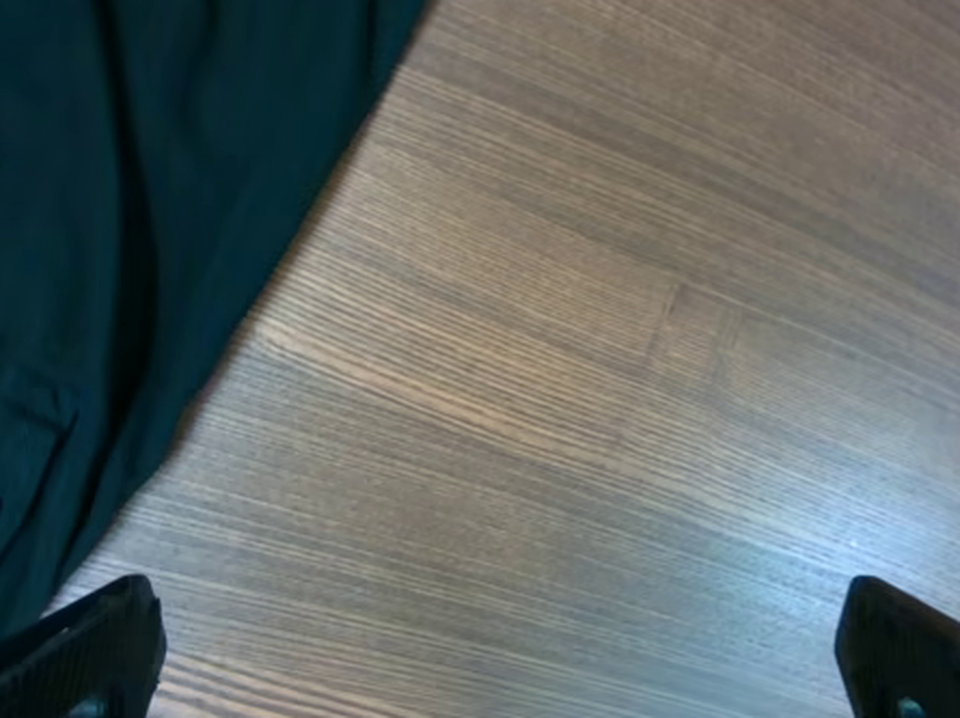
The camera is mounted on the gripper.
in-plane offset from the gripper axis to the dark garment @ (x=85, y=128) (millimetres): left 153; up 38
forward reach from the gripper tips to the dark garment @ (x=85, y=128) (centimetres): 19.4
